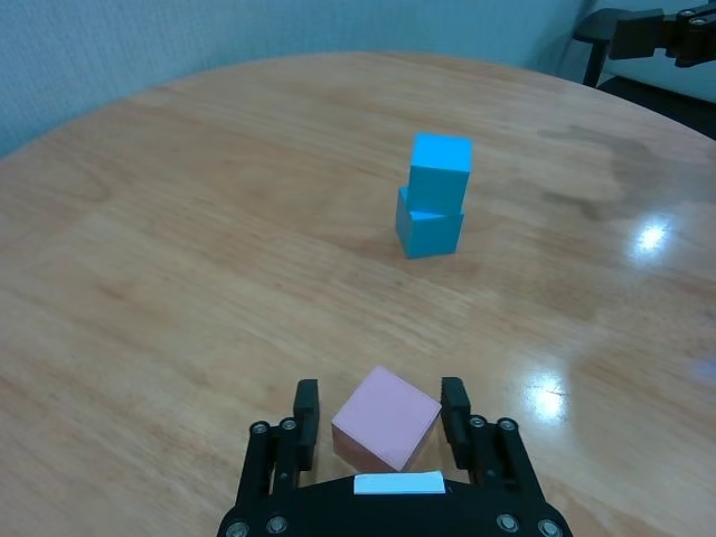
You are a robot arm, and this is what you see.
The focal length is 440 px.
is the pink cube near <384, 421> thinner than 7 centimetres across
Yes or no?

yes

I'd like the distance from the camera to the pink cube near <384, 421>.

6.3 inches

